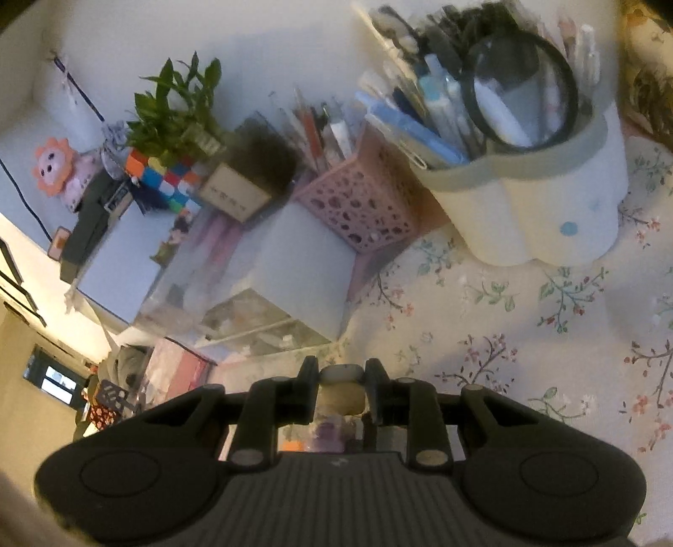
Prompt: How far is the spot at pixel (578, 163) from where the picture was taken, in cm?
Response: 10.1

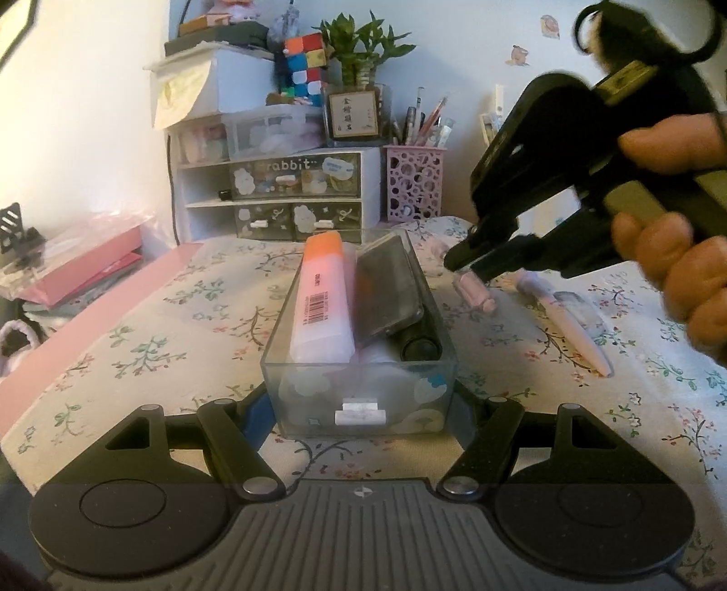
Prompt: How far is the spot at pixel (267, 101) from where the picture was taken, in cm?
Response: 30.0

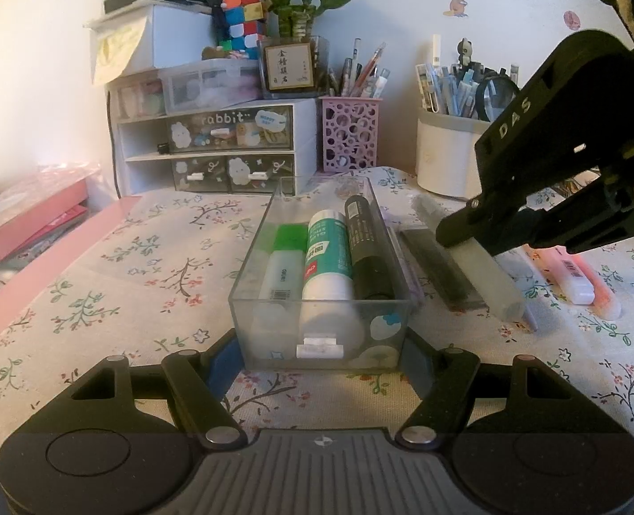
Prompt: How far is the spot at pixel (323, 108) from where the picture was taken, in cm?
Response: 37.0

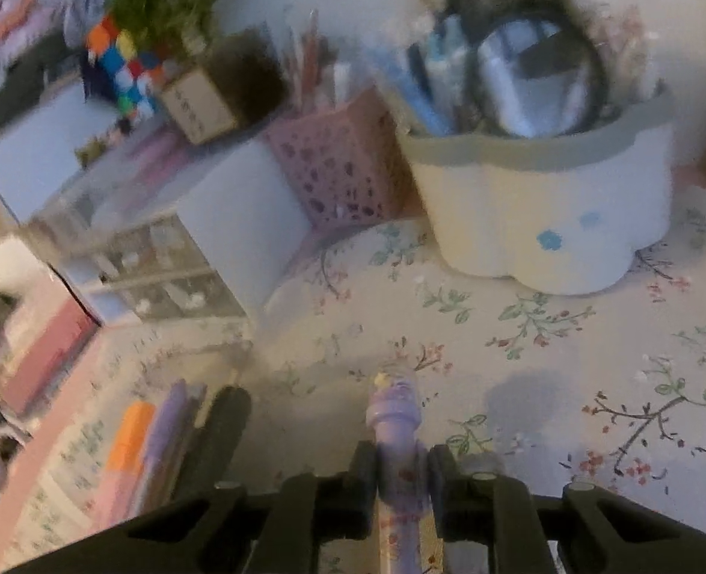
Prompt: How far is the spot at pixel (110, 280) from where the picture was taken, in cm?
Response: 34.9

